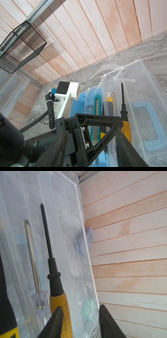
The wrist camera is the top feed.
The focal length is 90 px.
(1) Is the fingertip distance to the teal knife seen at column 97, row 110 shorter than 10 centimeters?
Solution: No.
